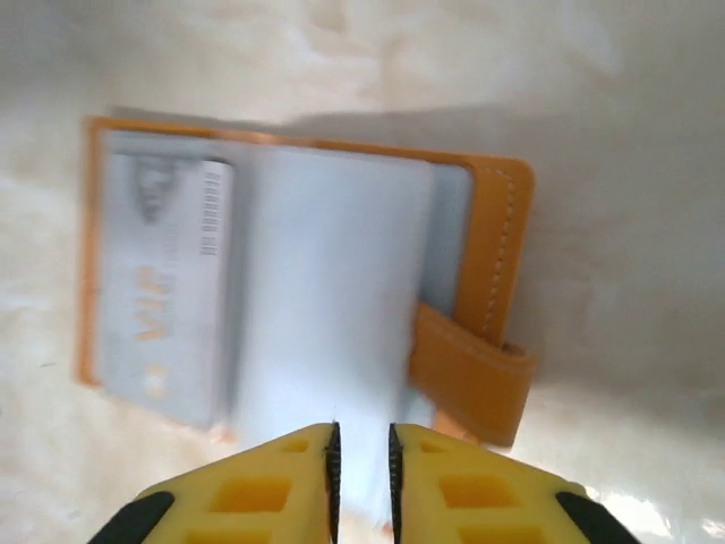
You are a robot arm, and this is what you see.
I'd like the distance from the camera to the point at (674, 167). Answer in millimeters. 95
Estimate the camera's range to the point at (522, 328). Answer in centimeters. 11.2
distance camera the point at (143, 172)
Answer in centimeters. 14.6
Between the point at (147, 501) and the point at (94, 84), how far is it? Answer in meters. 0.165
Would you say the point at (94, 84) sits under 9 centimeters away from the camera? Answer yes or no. No
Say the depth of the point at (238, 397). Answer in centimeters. 13.9
